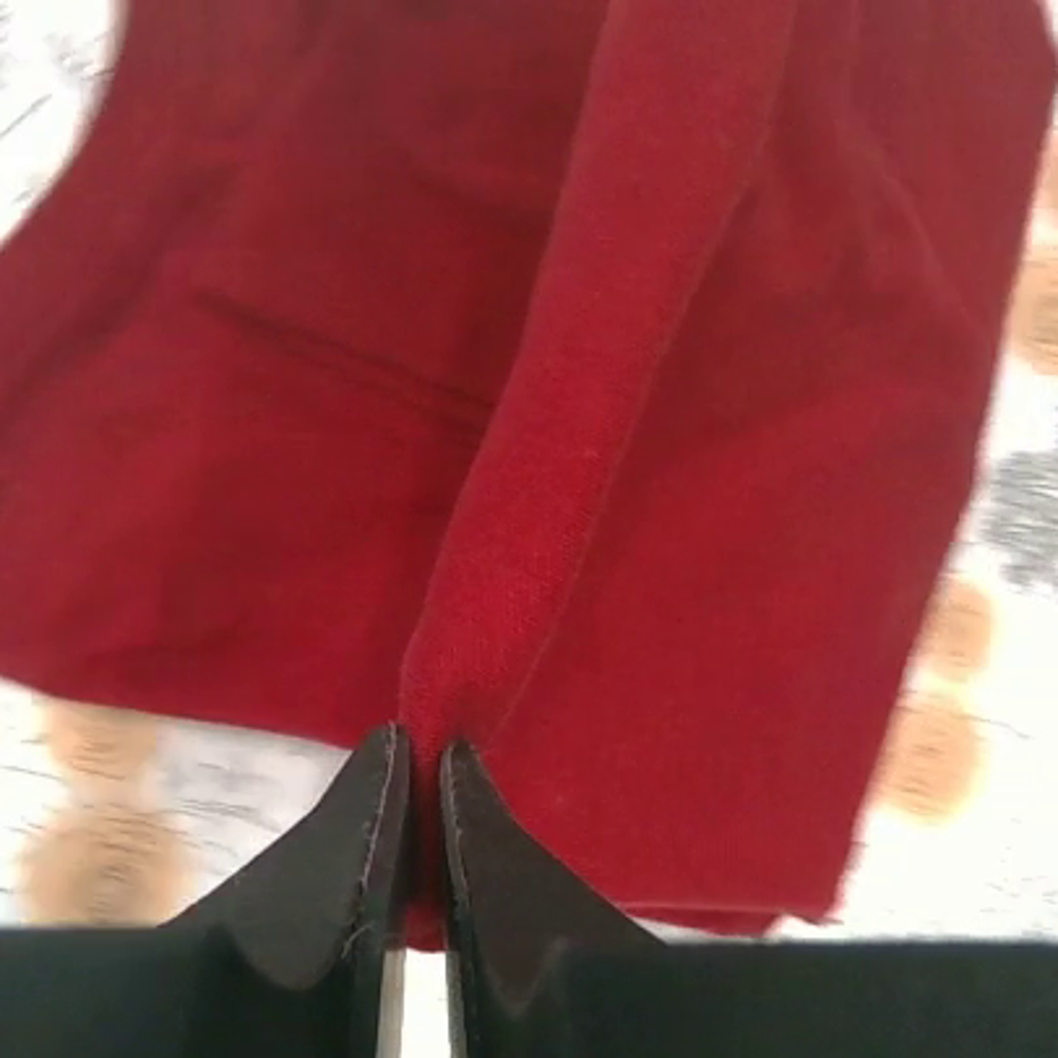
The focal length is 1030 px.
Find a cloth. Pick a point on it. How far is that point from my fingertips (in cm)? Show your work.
Where the fingertips would meet: pixel (418, 758), depth ≈ 14.9 cm
Cloth: pixel (571, 311), depth ≈ 17.1 cm
Ahead = object depth − fingertip depth = 17.1 − 14.9 = 2.2 cm
Right of the fingertips ≈ 2.6 cm
Down from the fingertips ≈ -7.2 cm
Distance = √(ahead² + right² + down²) = √(2.2² + 2.6² + (-7.2)²) = 8.0 cm
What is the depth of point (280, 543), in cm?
24.9
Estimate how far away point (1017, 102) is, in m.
0.31
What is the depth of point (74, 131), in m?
0.25
